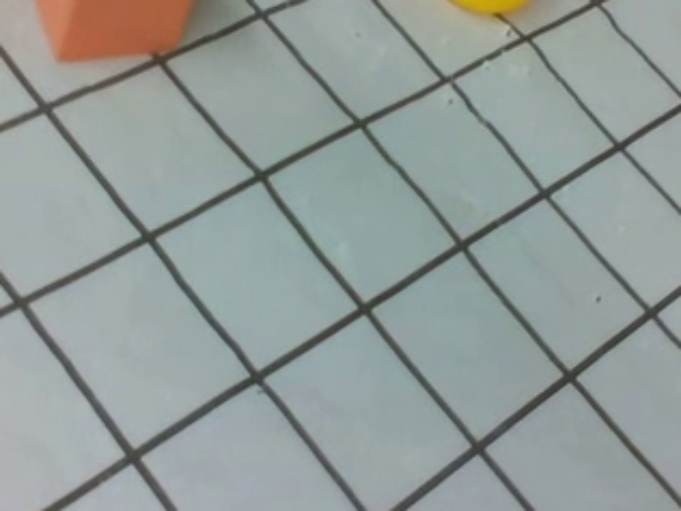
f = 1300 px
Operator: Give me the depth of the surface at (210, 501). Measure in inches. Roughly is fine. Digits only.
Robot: 12
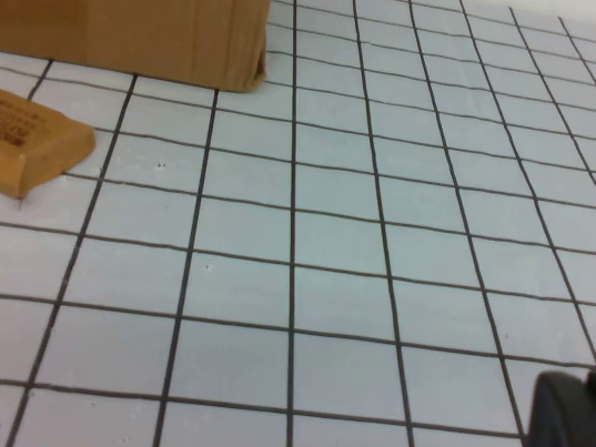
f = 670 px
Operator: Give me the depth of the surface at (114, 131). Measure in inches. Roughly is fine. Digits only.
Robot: 14
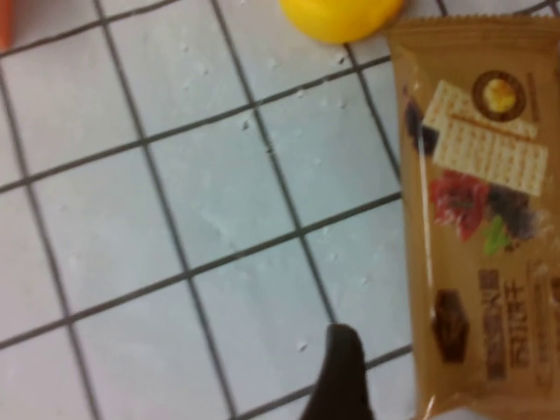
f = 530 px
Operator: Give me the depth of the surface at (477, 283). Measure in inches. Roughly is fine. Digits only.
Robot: 6
